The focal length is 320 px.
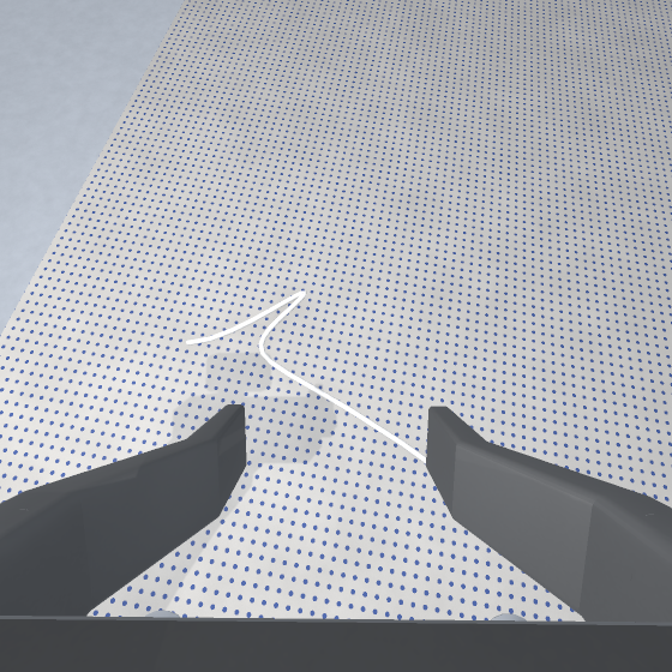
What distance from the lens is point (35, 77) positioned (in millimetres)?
1502

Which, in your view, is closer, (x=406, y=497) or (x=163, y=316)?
(x=406, y=497)

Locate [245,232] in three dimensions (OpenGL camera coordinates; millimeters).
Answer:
(-100, 115, -353)

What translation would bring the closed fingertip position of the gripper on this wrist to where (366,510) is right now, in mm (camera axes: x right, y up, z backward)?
(26, -114, -162)

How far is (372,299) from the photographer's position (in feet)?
1.09

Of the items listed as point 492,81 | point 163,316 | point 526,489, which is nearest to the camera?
point 526,489

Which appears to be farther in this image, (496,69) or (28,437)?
(496,69)

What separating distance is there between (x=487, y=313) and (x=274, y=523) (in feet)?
0.93

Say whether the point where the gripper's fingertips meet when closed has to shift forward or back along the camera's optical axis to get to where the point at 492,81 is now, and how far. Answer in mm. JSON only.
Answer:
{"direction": "forward", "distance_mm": 330}

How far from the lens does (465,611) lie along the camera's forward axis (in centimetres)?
25.0

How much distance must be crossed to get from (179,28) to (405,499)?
67.2 cm

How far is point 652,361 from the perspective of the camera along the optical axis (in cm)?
31.7

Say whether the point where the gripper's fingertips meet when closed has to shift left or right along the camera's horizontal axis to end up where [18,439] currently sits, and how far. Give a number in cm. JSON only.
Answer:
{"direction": "left", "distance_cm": 28.0}

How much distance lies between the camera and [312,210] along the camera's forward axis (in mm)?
364

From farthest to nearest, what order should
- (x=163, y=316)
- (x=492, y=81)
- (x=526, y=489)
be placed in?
(x=492, y=81), (x=163, y=316), (x=526, y=489)

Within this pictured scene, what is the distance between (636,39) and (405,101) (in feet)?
1.25

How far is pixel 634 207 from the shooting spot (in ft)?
1.24

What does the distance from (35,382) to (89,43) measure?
86.15 inches

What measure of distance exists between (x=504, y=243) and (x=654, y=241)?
0.17 metres

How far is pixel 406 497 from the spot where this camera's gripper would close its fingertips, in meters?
0.20

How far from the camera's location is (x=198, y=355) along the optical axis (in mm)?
308

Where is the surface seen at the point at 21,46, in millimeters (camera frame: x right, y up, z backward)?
(-1549, 1425, -1566)

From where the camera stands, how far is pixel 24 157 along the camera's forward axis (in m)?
1.35

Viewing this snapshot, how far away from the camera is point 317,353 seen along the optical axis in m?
0.31

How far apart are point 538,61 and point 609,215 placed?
26.3 centimetres

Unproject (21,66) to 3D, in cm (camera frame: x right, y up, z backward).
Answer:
(-150.6, 128.8, -152.2)
